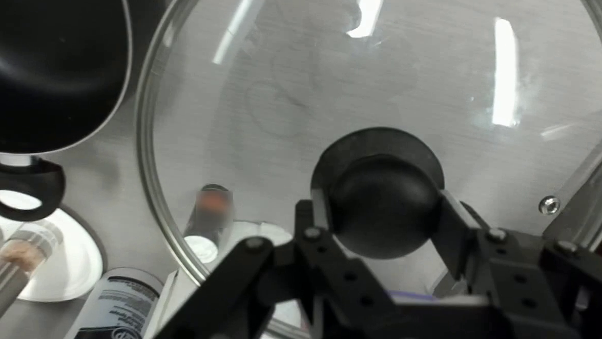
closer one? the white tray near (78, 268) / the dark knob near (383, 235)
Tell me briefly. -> The dark knob, I think.
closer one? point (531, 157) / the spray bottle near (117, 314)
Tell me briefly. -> Point (531, 157), I think.
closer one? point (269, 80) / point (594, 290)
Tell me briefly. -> Point (594, 290), I think.
